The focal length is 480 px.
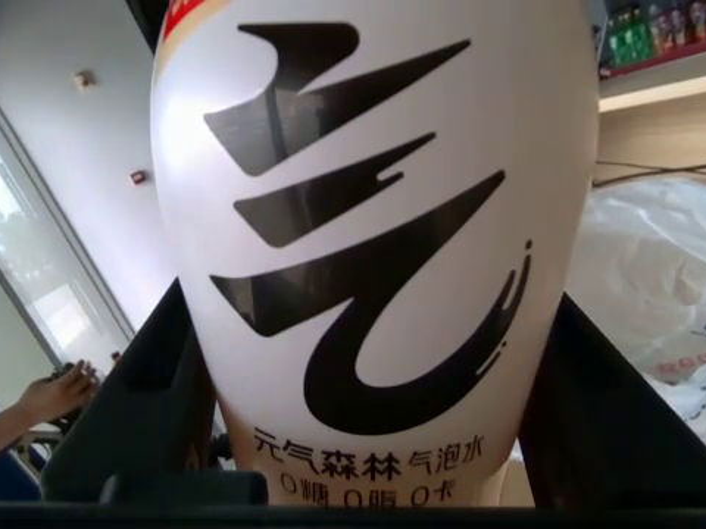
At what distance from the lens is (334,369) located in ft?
0.229

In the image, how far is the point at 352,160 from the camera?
57 millimetres

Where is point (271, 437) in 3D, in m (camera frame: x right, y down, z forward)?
(-0.014, 0.029, 0.079)

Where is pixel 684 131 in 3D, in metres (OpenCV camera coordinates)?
(0.514, -0.207, 0.779)

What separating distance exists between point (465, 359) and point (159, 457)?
4.6 centimetres

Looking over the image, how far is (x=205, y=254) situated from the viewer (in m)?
0.068

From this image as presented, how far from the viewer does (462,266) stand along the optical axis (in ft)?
0.212

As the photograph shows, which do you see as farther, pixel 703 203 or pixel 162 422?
pixel 703 203

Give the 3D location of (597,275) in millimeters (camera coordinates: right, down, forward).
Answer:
(264, 12, 539)

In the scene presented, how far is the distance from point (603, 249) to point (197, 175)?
1.825 ft

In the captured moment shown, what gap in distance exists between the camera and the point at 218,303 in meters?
0.070

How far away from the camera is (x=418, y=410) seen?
74 mm

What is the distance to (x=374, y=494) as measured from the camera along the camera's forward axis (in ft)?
0.267

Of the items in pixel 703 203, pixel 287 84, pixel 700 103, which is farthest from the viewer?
pixel 700 103

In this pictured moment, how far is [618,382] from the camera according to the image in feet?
0.272

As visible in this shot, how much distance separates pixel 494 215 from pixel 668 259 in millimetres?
559

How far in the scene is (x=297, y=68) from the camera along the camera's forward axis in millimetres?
56

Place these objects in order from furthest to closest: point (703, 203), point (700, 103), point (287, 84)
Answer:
point (700, 103) → point (703, 203) → point (287, 84)

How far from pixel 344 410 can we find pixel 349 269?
0.078ft

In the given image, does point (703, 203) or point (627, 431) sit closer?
point (627, 431)

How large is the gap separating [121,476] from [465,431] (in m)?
0.052

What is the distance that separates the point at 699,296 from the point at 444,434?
1.682 ft
